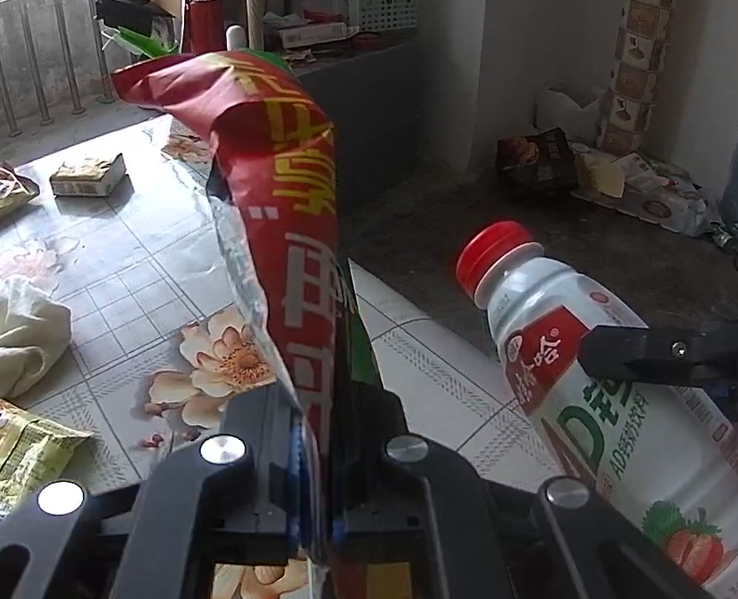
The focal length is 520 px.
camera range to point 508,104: 1395 mm
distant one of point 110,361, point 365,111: point 365,111
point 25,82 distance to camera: 1558 mm
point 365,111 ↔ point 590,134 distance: 775 mm
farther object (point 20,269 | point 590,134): point 590,134
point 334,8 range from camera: 1101 mm
